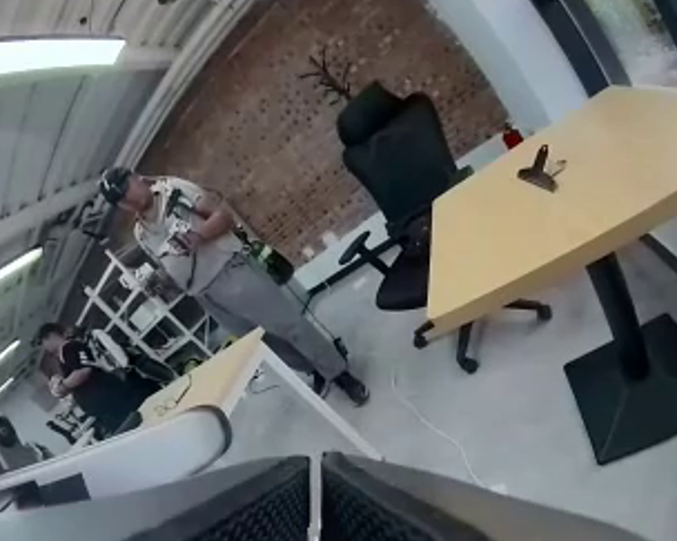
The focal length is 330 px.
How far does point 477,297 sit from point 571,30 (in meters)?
1.758

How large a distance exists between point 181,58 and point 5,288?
11.597 feet

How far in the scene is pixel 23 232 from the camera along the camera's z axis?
9.437 ft

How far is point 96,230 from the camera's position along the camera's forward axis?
12.386ft

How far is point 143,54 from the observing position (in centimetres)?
234.4

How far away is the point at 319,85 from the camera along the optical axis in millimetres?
2743

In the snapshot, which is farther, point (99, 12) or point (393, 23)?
point (393, 23)

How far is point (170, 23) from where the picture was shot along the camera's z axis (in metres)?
2.387

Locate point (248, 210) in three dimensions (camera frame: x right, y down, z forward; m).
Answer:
(-0.940, -0.637, 3.445)

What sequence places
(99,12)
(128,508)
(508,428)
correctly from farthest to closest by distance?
(99,12) > (508,428) > (128,508)

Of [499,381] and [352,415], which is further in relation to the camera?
[352,415]

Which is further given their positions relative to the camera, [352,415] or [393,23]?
[393,23]

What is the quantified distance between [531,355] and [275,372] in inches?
37.97

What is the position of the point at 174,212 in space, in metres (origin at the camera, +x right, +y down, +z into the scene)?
(-0.778, -0.284, 1.503)

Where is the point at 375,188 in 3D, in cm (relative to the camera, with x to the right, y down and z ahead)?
(17.7, -39.6, 160.4)

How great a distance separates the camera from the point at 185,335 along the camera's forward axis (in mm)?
3748

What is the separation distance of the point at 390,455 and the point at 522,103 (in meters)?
2.156

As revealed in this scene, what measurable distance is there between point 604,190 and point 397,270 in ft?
3.490

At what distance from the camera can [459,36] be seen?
2.243 metres

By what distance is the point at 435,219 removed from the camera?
0.887 meters

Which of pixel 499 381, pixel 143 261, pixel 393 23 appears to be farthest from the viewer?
pixel 143 261

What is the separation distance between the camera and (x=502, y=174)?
79.8 centimetres

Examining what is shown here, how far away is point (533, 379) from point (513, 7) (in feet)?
5.605
